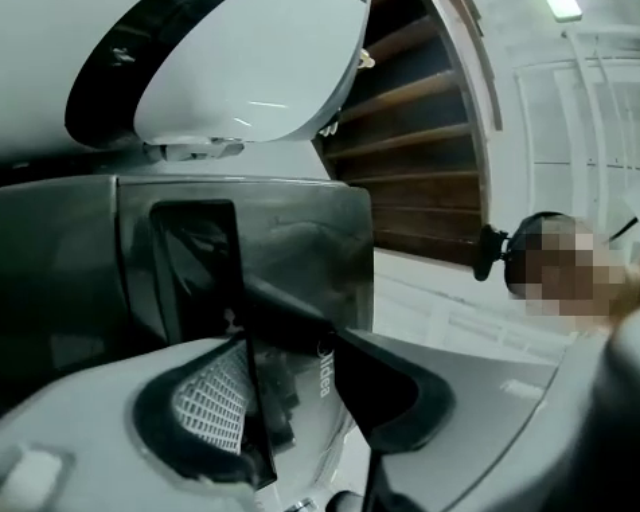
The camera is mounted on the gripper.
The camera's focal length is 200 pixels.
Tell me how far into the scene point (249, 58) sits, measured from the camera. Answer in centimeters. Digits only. 18.3
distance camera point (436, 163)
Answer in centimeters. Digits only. 113.3
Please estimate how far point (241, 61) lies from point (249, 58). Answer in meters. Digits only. 0.012
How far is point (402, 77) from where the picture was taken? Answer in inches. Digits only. 33.3
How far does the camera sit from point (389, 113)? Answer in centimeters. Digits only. 113.6
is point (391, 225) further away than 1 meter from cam yes
